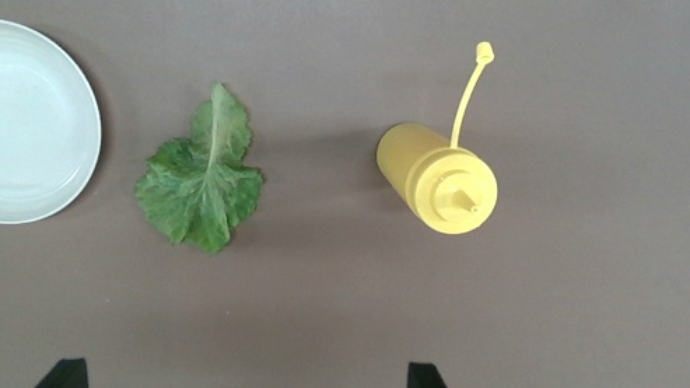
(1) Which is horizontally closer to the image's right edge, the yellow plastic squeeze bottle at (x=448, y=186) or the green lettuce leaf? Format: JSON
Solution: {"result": "the yellow plastic squeeze bottle"}
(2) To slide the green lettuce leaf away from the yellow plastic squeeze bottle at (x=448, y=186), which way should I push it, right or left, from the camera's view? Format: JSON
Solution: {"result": "left"}
